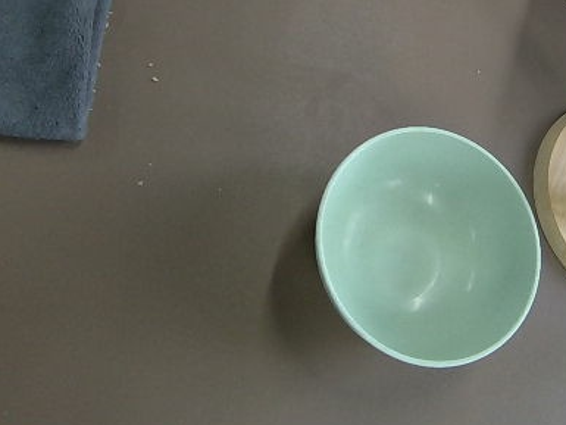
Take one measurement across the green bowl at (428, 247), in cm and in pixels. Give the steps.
Actual size ≈ 13.3 cm
Edges: (342, 161), (514, 333)
Size in pixels = √((514 - 342)² + (333 - 161)²) = 243 px
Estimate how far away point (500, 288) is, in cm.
39.9
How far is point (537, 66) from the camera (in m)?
0.511
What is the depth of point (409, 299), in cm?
41.1
